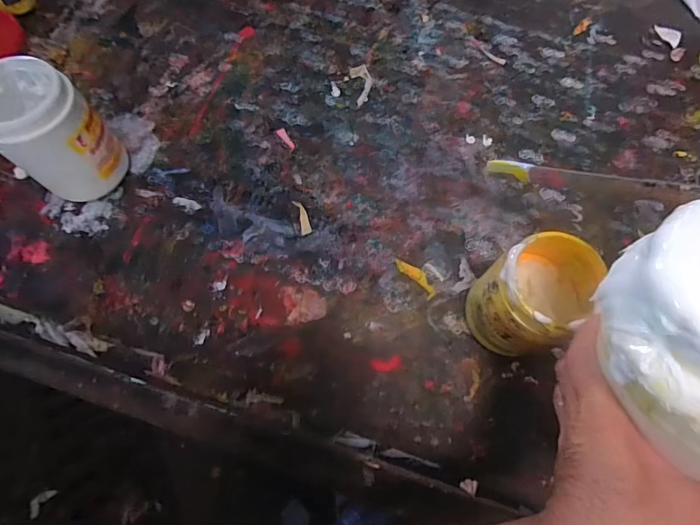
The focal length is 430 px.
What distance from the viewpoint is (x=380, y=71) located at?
24.06 inches

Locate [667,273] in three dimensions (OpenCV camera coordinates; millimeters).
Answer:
(176, 5, 228)

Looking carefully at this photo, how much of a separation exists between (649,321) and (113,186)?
1.852 feet

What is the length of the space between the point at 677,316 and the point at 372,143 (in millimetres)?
425

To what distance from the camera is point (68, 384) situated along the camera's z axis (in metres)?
0.48

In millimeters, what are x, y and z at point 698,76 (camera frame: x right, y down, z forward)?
(556, -298, 622)

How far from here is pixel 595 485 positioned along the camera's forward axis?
25.7 cm

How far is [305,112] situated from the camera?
0.59 meters

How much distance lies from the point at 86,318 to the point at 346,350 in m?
0.29

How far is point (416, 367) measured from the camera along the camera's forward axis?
478 mm

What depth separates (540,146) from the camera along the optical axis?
22.44 inches

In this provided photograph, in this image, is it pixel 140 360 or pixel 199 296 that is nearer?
pixel 199 296

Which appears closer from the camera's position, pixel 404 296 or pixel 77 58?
pixel 404 296

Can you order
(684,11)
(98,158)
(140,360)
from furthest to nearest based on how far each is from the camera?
(684,11) → (140,360) → (98,158)

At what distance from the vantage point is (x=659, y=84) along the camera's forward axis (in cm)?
61.0

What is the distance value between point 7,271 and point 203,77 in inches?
13.57

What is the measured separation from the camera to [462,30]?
0.64 m

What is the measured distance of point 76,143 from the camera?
1.482ft

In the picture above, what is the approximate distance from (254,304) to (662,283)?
0.39 m

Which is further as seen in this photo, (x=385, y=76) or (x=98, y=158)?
(x=385, y=76)

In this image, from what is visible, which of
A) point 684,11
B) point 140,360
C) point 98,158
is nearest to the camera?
point 98,158

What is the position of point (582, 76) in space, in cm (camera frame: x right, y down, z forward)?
(36.0, -28.9, 61.2)

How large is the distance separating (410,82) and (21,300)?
1.871ft
